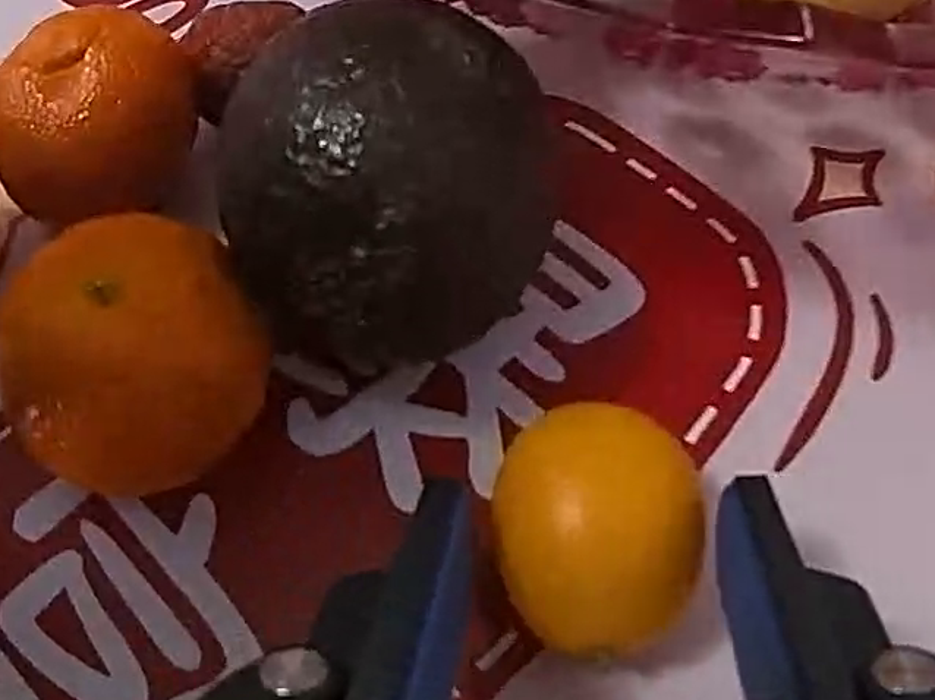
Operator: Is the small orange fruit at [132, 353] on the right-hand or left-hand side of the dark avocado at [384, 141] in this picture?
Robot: Left
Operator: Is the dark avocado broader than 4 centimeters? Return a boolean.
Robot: True
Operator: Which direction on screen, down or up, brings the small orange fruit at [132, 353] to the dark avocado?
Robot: Up
